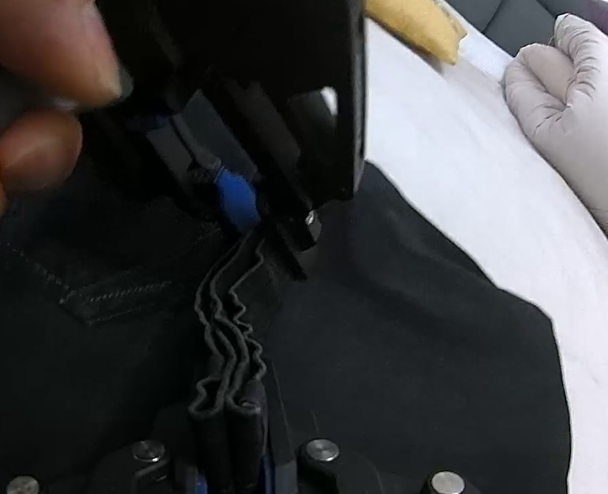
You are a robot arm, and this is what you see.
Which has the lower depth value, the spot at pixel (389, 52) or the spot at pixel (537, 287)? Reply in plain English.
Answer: Of the spot at pixel (389, 52) and the spot at pixel (537, 287), the lower depth value goes to the spot at pixel (537, 287).
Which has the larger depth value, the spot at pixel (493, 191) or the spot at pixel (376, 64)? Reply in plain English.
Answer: Between the spot at pixel (493, 191) and the spot at pixel (376, 64), the one lying at greater depth is the spot at pixel (376, 64).
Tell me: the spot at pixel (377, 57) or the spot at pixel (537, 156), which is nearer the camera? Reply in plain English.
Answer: Depth-wise, of the spot at pixel (377, 57) and the spot at pixel (537, 156), the nearer is the spot at pixel (377, 57).
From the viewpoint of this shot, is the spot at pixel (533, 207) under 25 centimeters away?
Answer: no
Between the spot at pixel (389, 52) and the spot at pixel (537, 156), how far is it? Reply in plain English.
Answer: The vector from the spot at pixel (537, 156) to the spot at pixel (389, 52) has a length of 43.5 centimeters.
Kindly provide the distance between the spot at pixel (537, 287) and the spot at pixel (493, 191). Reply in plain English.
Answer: The estimated distance from the spot at pixel (493, 191) to the spot at pixel (537, 287) is 14.6 centimeters.
